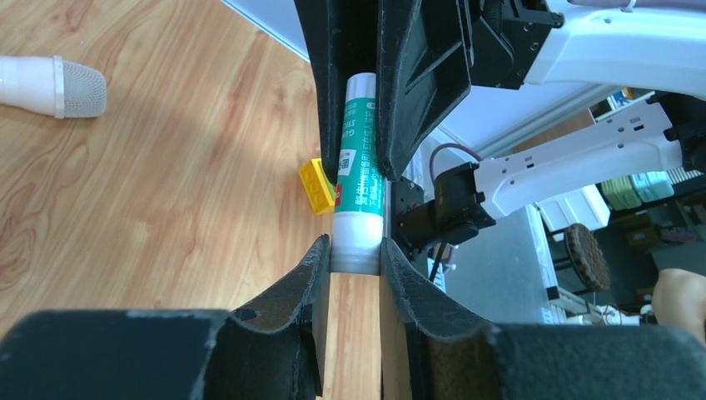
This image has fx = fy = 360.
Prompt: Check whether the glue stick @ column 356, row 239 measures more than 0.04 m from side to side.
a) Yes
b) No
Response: b)

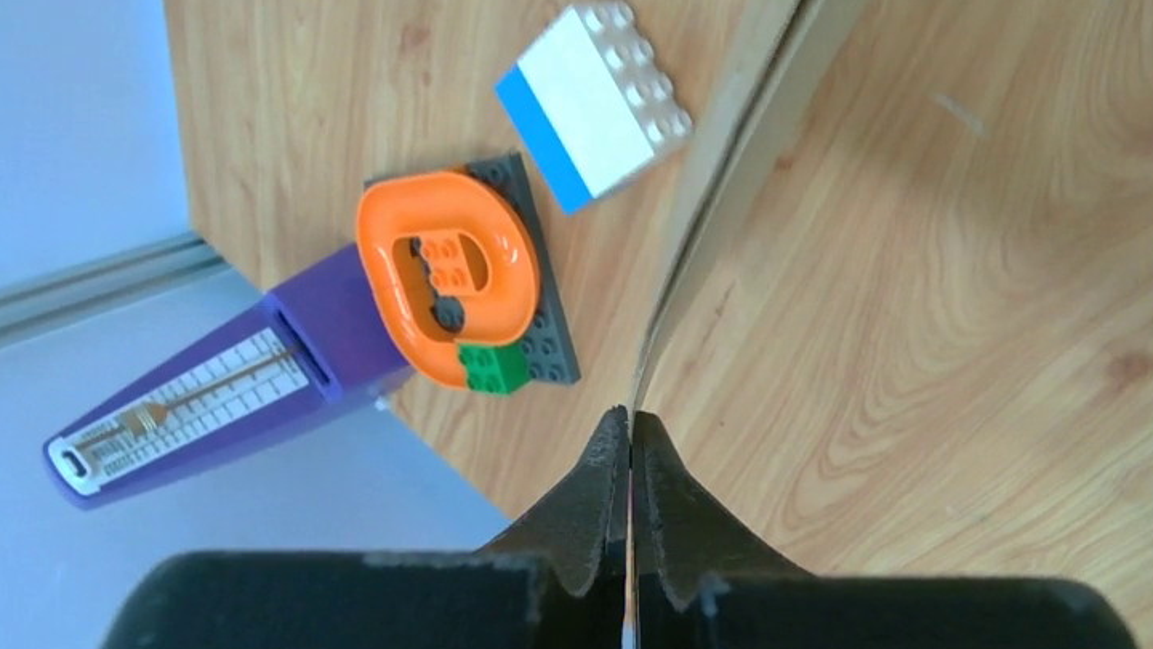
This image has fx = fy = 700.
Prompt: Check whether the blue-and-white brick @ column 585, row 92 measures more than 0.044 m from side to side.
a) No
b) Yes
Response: b)

